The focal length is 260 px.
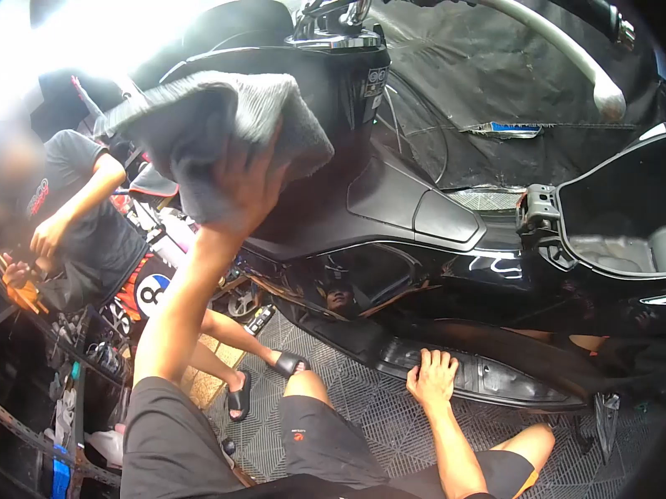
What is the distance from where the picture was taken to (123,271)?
0.60m

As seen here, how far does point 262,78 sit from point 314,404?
26.83 inches

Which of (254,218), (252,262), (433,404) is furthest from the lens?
(252,262)

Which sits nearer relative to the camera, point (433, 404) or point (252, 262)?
point (433, 404)

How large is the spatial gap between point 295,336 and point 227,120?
49.36 inches

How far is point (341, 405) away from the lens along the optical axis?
887 millimetres

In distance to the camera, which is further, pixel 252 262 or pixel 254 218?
pixel 252 262

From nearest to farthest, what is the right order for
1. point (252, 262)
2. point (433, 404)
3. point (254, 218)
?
point (254, 218)
point (433, 404)
point (252, 262)

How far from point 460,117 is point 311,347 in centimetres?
141.0

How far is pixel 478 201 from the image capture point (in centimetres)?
128.6

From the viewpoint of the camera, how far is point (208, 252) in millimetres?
283

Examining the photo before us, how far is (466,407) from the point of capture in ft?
2.09

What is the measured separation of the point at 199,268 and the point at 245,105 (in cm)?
20.3

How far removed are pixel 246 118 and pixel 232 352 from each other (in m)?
1.59

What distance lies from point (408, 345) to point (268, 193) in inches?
21.24

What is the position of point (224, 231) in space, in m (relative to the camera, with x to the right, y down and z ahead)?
(-0.127, -0.021, 0.282)

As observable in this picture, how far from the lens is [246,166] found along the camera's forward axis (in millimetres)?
248

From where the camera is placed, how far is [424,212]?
0.46 metres

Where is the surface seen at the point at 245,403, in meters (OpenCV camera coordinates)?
(-0.412, 0.757, 1.034)

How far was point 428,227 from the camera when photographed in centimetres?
44.5

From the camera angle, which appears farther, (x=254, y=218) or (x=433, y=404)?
(x=433, y=404)

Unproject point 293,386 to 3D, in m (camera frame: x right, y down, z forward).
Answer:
(-0.106, 0.391, 0.645)

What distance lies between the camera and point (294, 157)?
10.77 inches
